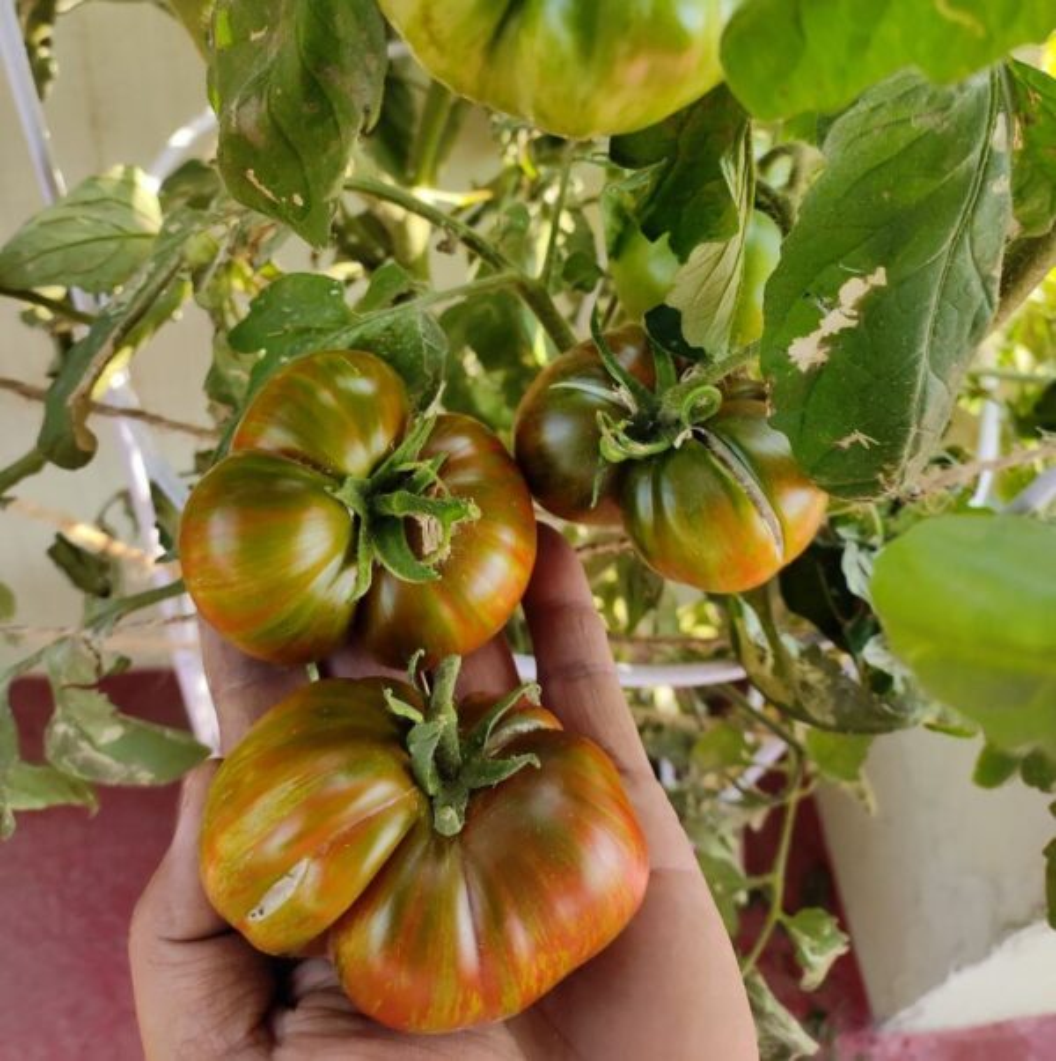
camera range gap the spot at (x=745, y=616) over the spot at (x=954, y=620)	23.7 cm
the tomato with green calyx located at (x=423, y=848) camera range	36.4 cm
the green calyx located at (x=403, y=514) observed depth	37.9 cm
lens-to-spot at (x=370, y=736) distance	37.0 cm
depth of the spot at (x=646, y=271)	40.0 cm
